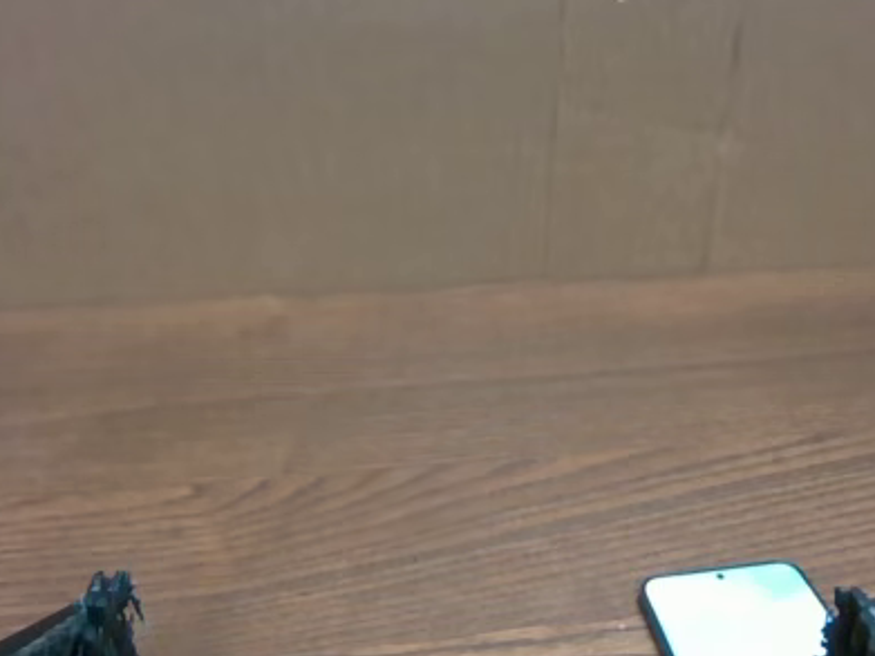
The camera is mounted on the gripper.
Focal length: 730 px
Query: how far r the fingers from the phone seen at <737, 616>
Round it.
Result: approximately 25cm
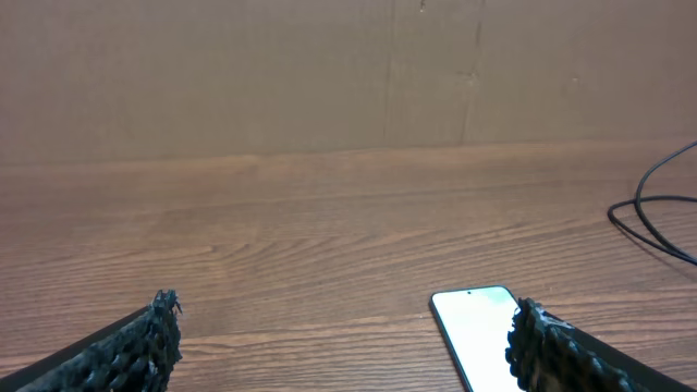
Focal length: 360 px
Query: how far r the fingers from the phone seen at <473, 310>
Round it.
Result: approximately 25cm
